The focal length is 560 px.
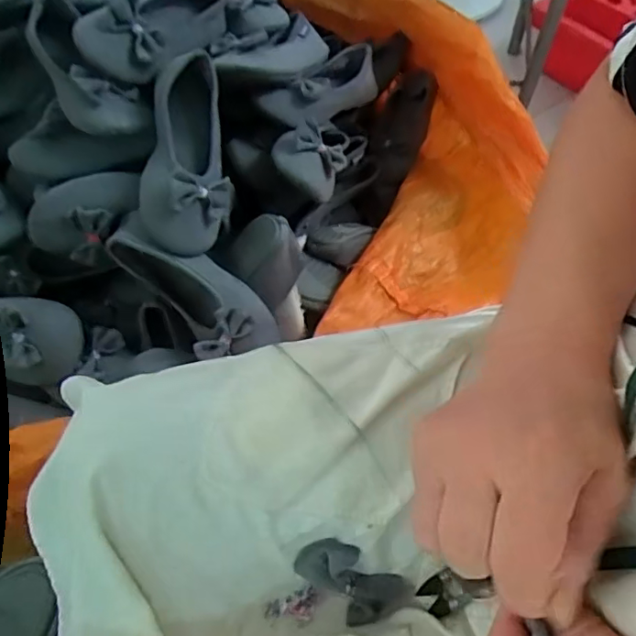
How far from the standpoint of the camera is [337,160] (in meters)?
0.733

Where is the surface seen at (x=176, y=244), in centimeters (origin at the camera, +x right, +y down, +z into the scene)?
(-16.1, -8.4, 64.1)

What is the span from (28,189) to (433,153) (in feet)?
1.998

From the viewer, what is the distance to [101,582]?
1.155 feet

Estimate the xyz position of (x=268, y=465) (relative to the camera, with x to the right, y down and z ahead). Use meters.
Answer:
(-0.030, 0.089, 0.342)

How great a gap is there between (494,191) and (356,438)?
1.948 feet

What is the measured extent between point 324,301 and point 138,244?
237mm

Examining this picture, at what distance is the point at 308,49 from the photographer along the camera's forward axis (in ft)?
2.711

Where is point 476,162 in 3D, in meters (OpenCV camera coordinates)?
(0.239, -0.235, 0.852)

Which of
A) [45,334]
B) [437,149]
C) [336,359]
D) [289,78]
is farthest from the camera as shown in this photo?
[437,149]

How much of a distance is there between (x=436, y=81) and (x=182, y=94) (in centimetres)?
52.0

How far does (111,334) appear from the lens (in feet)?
2.264

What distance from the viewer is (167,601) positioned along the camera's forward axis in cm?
36.7

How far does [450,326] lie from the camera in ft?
1.363

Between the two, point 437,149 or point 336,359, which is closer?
point 336,359

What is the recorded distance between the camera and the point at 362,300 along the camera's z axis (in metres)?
0.701

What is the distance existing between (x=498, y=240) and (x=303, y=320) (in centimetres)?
31.9

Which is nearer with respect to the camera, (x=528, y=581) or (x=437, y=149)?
(x=528, y=581)

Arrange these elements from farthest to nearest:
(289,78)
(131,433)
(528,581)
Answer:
1. (289,78)
2. (131,433)
3. (528,581)

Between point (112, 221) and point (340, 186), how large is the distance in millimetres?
403

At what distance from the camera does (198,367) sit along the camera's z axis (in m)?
0.399

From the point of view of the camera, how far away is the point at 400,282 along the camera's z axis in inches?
28.92
